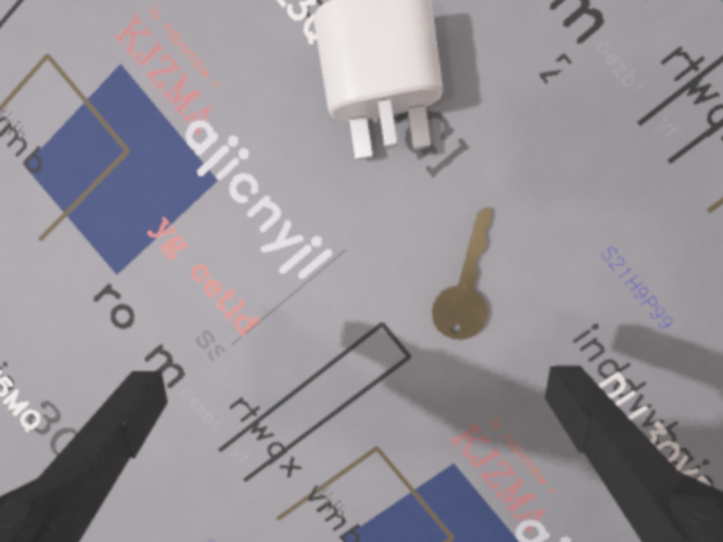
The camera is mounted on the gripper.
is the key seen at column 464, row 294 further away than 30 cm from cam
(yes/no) No.
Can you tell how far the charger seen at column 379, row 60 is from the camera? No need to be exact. 14 cm.
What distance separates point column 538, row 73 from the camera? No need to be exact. 17 cm.
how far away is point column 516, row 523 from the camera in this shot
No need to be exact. 19 cm.
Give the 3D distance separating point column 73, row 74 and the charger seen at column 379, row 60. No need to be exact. 14 cm.
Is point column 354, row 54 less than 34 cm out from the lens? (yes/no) Yes.
